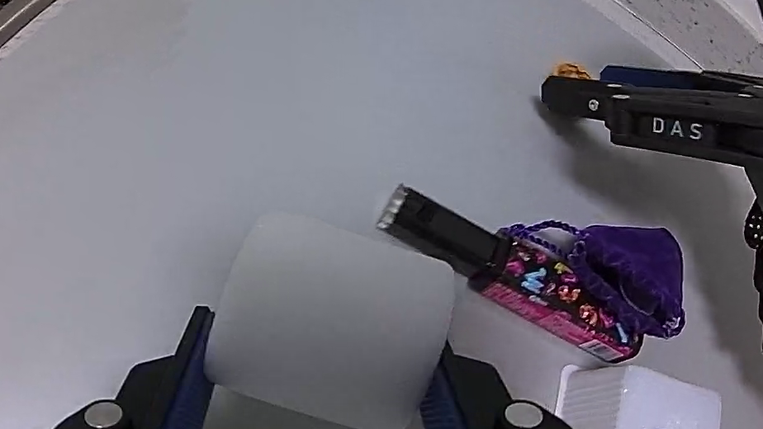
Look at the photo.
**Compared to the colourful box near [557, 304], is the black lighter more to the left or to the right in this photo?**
left

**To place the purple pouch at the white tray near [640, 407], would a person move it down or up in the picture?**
down

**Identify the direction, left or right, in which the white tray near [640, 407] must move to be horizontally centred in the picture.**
left

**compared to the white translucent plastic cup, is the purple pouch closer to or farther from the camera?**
farther

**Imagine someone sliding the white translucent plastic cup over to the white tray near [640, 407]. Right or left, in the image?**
right

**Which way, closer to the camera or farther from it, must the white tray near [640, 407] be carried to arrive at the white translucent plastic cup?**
closer

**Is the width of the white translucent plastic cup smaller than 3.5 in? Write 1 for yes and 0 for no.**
1

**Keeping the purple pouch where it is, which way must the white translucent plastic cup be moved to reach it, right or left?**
right

